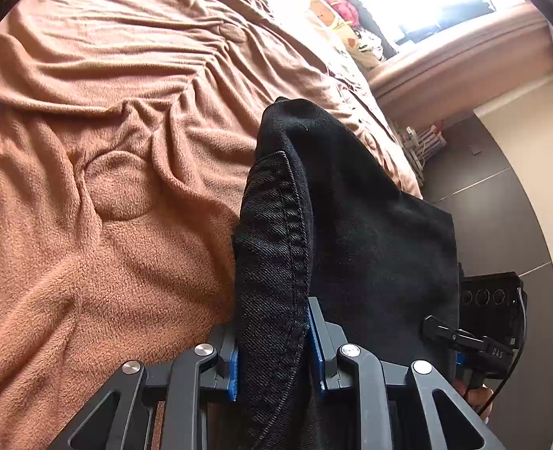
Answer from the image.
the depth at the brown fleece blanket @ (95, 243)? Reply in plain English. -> 105 mm or so.
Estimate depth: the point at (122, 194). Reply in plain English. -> Approximately 127 mm.
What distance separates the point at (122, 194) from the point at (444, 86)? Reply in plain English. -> Somewhere around 1886 mm.
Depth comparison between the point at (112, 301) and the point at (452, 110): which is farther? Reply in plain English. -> The point at (452, 110) is the more distant one.
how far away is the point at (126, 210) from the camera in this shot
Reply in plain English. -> It's 127 mm away.
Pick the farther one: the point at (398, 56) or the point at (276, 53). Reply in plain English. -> The point at (398, 56) is deeper.
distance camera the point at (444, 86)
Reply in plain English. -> About 1164 mm.
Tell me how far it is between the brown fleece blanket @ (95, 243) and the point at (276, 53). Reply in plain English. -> Roughly 432 mm.
